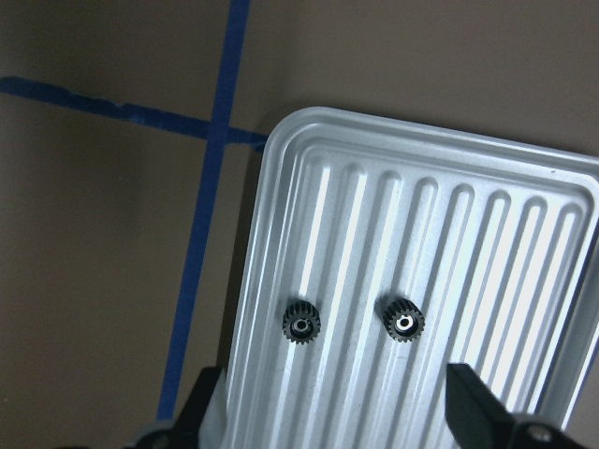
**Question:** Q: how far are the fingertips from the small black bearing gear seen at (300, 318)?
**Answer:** approx. 85 millimetres

